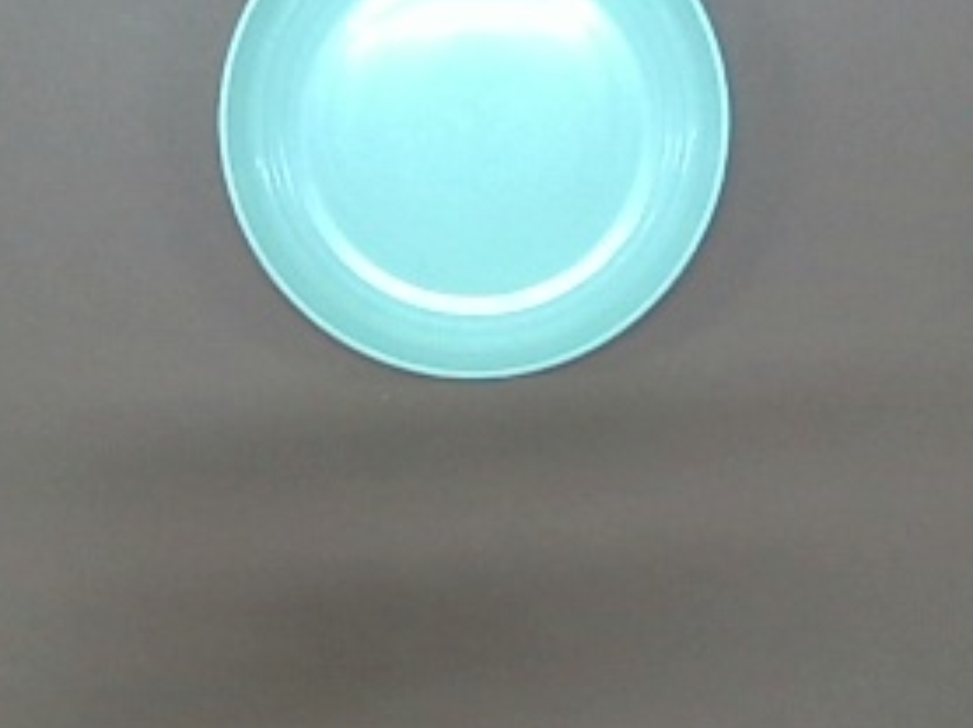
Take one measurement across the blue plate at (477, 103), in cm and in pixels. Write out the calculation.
True size ≈ 19.6 cm
Opposite edges: (222, 122), (726, 122)
Size in the image = 726 − 222 = 504 px
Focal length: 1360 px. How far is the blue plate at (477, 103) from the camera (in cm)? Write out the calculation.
Distance from the camera = focal length × true size / size in the image = 1360 × 19.6 / 504 = 52.9 cm
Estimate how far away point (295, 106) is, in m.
0.539
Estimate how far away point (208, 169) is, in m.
0.553
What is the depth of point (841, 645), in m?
0.587
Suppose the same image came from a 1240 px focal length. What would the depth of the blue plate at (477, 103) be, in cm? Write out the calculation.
Distance from the camera = focal length × true size / size in the image = 1240 × 19.6 / 504 = 48.2 cm
